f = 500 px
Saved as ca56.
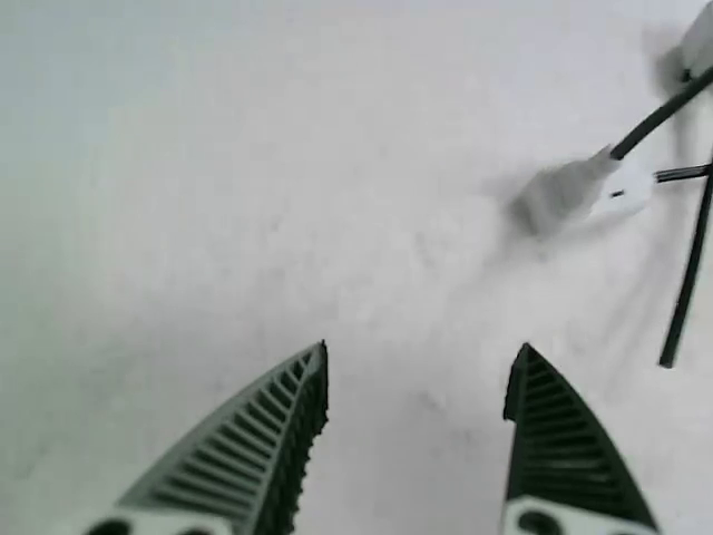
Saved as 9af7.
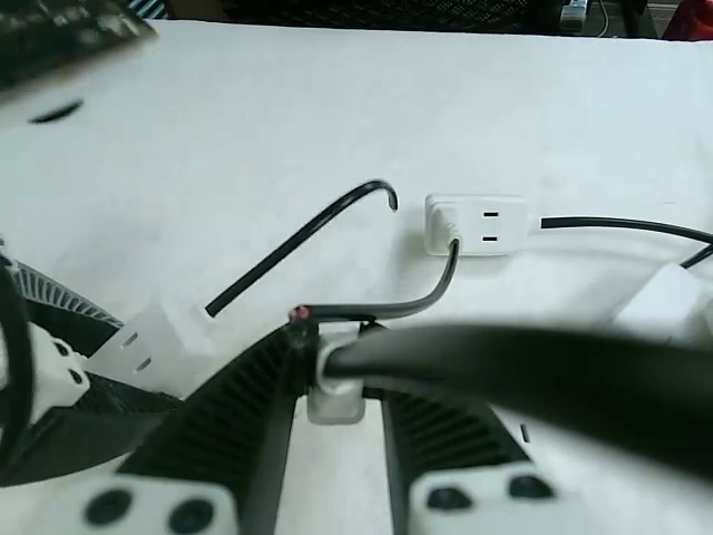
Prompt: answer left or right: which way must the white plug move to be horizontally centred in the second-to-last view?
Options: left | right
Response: left

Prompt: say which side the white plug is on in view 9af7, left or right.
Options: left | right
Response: right

